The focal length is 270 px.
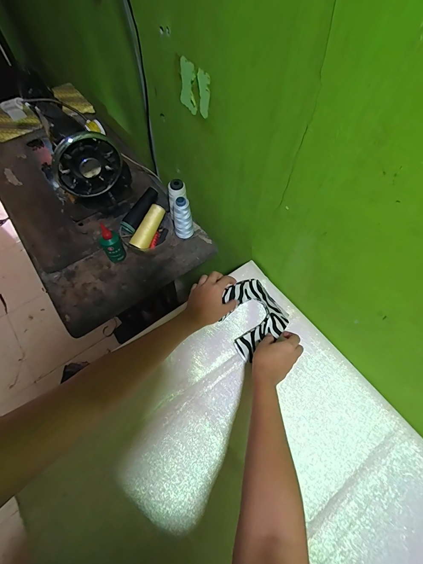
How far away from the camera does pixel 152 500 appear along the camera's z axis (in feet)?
1.456

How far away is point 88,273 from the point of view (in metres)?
0.646

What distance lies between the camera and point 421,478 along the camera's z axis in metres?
0.456

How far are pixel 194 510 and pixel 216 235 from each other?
1.973ft

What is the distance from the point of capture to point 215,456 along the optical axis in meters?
0.471

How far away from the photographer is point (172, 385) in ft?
1.727

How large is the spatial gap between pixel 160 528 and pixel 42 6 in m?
1.703

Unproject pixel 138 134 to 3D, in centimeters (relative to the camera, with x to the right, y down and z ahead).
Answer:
(-23.5, -47.6, 88.4)

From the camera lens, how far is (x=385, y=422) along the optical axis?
495 millimetres

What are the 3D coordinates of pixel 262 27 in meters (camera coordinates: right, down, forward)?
(0.061, -0.309, 0.333)

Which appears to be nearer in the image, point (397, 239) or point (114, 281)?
point (397, 239)

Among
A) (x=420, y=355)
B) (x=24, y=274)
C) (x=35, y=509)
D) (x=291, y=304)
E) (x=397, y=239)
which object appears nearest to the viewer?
(x=397, y=239)

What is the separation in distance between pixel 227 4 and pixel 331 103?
0.203 meters

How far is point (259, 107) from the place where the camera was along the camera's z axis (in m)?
0.403

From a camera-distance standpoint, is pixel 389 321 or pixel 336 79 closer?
pixel 336 79

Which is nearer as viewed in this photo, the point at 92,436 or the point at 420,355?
the point at 420,355

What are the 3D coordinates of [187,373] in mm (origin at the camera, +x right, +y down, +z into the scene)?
(-47, 178, 536)

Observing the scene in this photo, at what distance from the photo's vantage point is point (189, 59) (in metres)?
0.477

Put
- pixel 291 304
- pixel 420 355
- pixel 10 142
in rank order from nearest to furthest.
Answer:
1. pixel 420 355
2. pixel 291 304
3. pixel 10 142

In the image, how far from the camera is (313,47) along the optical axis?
0.294 metres

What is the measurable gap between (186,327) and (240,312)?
14.9 centimetres

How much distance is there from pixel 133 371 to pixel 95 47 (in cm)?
93.7

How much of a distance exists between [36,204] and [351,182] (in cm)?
73.5
